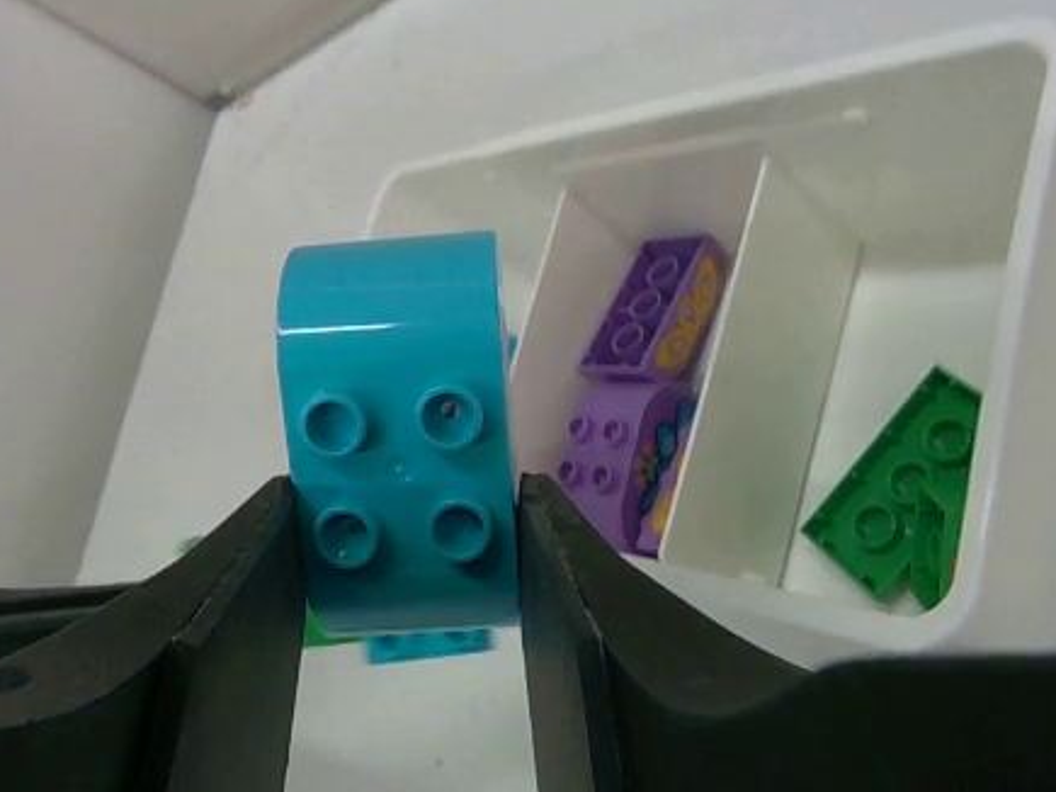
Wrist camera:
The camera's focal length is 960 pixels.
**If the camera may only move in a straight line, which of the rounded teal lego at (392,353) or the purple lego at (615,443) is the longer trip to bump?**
the purple lego

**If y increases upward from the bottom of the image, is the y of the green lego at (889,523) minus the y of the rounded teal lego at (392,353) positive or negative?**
negative

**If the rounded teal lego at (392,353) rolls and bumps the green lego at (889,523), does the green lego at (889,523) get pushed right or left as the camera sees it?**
right

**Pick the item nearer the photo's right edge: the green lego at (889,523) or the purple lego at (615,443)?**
the green lego

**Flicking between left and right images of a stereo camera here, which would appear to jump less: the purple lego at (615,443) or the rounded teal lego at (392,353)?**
the purple lego

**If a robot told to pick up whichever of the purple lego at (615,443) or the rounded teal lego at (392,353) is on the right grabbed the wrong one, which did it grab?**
the rounded teal lego

